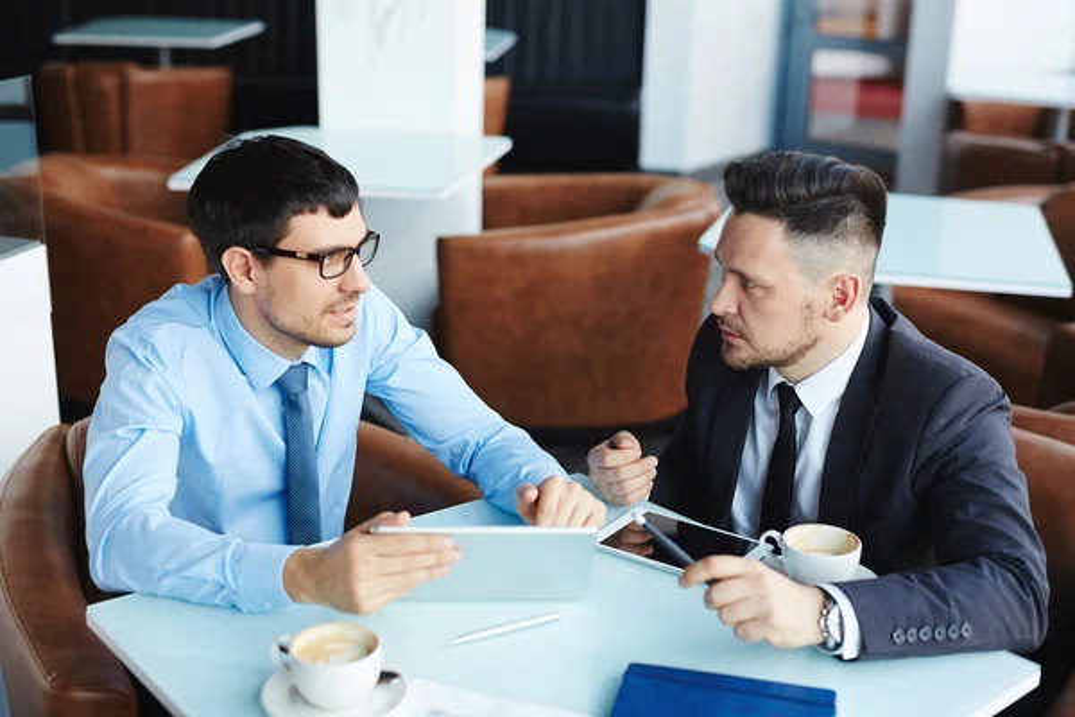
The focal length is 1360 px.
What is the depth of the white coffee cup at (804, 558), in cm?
180.3
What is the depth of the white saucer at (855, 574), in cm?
187.5
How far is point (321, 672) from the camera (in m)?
1.49
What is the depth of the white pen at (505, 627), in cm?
173.0
